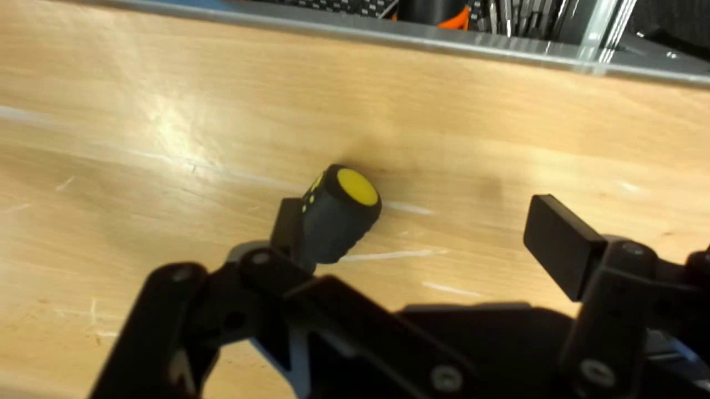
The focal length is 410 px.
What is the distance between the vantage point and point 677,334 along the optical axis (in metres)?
0.101

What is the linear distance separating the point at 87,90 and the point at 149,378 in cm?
17.3

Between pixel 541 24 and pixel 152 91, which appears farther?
pixel 541 24

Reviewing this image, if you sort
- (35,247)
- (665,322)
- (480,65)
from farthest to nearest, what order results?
(35,247) → (480,65) → (665,322)

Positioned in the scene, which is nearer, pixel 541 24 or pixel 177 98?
pixel 177 98

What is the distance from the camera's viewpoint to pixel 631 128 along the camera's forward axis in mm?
170

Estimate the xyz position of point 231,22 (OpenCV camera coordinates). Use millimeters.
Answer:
(-52, -74, 169)

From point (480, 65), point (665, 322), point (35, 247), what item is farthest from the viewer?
point (35, 247)

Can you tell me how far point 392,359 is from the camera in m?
0.072

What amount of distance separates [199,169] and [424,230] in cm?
12.0

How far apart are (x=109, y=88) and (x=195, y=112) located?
0.042 meters

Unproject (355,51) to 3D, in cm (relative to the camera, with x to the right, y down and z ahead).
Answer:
(-0.1, -6.2, 16.8)

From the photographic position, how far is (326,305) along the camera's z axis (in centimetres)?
8.6

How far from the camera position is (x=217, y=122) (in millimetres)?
194

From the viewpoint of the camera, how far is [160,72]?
18.4cm

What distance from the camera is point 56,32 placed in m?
0.181

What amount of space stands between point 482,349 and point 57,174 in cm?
24.1

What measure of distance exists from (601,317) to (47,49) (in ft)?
0.772

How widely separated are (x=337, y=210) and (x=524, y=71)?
9.5cm

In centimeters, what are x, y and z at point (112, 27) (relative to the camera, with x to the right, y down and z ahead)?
(-10.6, -7.5, 17.6)

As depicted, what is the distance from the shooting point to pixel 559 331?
87 mm

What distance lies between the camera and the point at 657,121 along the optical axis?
0.167m

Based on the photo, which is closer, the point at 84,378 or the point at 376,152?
the point at 376,152
